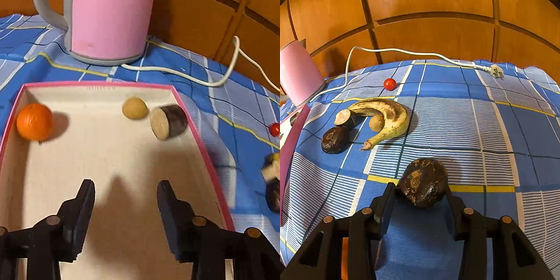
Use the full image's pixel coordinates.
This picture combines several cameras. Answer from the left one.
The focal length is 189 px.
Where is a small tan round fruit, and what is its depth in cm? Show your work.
Pixel: (134, 108)
Opposite edges: (126, 100), (144, 118)
Apparent span = √((144 − 126)² + (118 − 100)²) = 25 px
Physical span ≈ 2.9 cm
Distance from the camera = focal length × physical span ÷ apparent span = 189 × 2.9 ÷ 25 = 21.9 cm
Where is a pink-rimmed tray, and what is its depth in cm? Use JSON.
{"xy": [95, 88], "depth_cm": 21.4}
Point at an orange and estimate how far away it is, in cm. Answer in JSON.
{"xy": [35, 122], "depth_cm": 16.0}
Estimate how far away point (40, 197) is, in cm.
14.7
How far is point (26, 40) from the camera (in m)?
0.32
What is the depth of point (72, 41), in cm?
26.5
